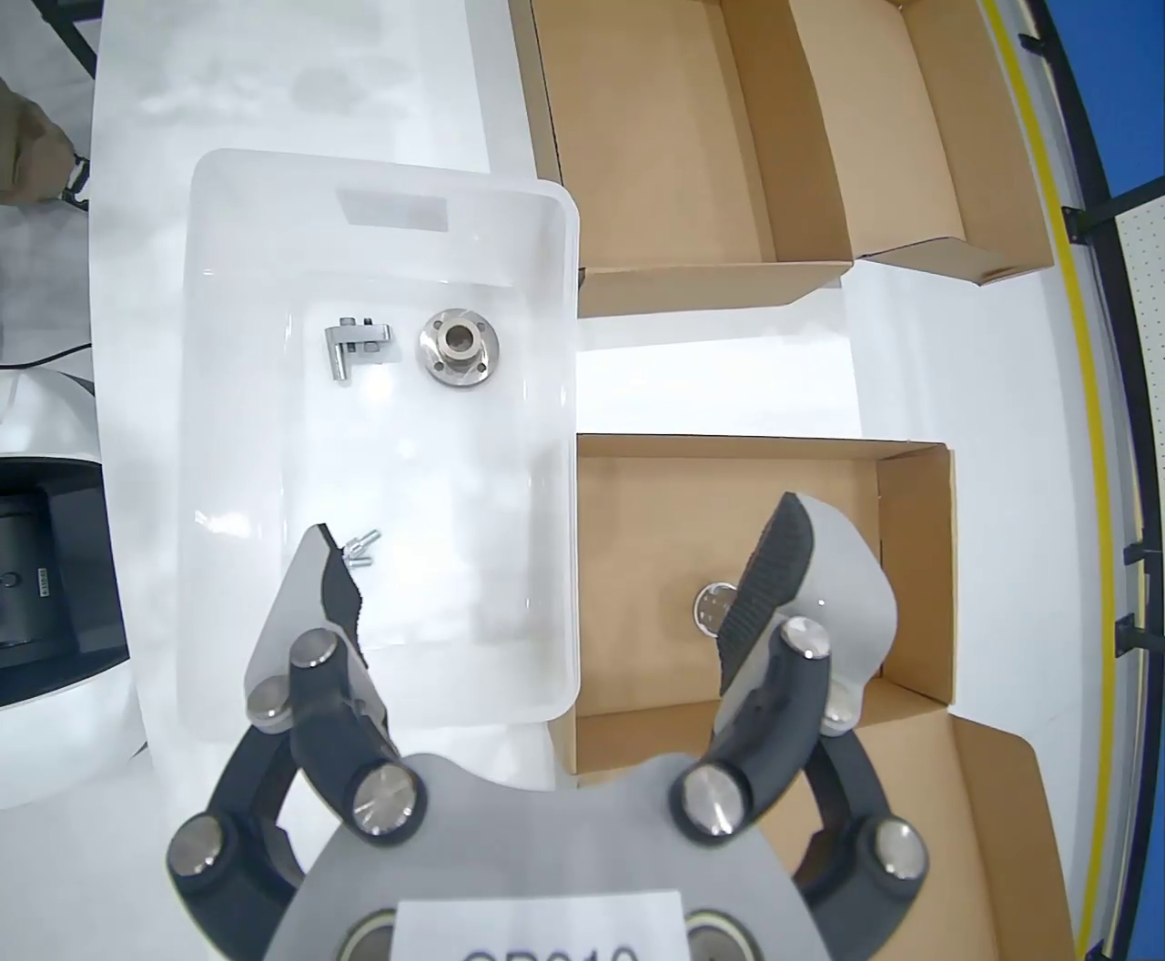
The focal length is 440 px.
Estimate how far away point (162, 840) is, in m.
0.284
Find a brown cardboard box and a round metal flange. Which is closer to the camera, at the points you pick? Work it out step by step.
Brown cardboard box: at (673, 515), depth ≈ 35.5 cm
Round metal flange: at (459, 341), depth ≈ 31.5 cm
Depths: 31.5 < 35.5
Answer: round metal flange
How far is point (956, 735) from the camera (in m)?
0.313
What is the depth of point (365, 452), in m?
0.309
